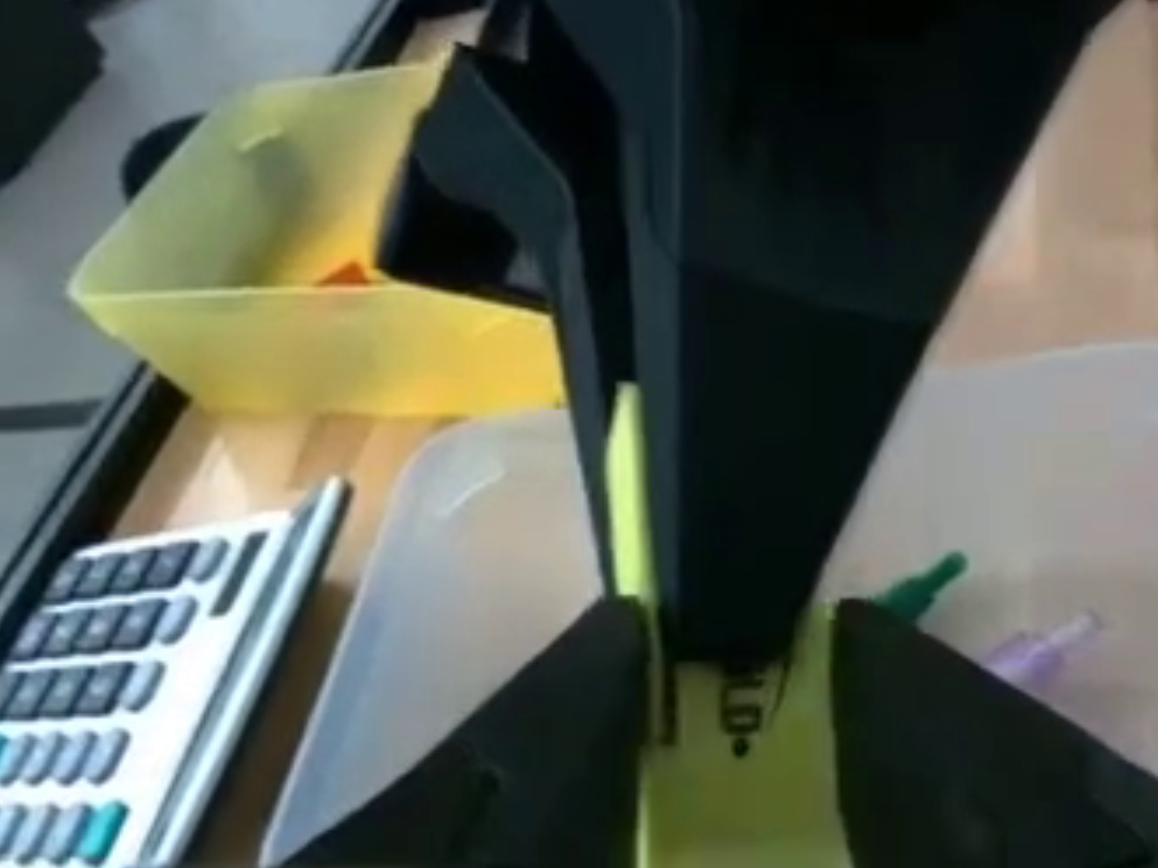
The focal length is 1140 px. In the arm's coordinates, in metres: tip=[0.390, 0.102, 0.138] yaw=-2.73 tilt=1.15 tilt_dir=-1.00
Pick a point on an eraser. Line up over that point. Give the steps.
Eraser: at (736, 848)
Spot straight below the gripper: (756, 659)
Offset right in the picture ≈ -0.005 m
Offset up in the picture ≈ -0.015 m
Picture right, in the arm's axes = (cos(yaw), sin(yaw)) = (cos(-2.73), sin(-2.73)) = (-0.916, -0.400)
Picture up, in the arm's axes = (-sin(yaw), cos(yaw)) = (0.400, -0.916)
Move = offset right × picture right + offset up × picture up = -0.005 × (-0.916, -0.400) + (-0.015) × (0.400, -0.916) = (-0.001, 0.016) m
Goal = tip + move = (0.390, 0.102) + (-0.001, 0.016) = (0.389, 0.118) m
Distance to move = √((-0.001)² + 0.016²) = 0.016 m
Lined up before the move (within 0.02 m)? 0.016 < 0.02, so yes
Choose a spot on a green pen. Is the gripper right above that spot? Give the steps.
Green pen: at (928, 582)
Spot straight below the gripper: (756, 659)
Offset right in the picture ≈ 0.011 m
Offset up in the picture ≈ 0.111 m
Picture right, in the arm's axes = (cos(yaw), sin(yaw)) = (cos(-2.73), sin(-2.73)) = (-0.916, -0.400)
Picture up, in the arm's axes = (-sin(yaw), cos(yaw)) = (0.400, -0.916)
Move = offset right × picture right + offset up × picture up = 0.011 × (-0.916, -0.400) + 0.111 × (0.400, -0.916) = (0.034, -0.106) m
Goal = tip + move = (0.390, 0.102) + (0.034, -0.106) = (0.424, -0.004) m
Distance to move = √(0.034² + (-0.106)²) = 0.111 m
Lined up (within 0.02 m)? 0.111 ≥ 0.02, so no
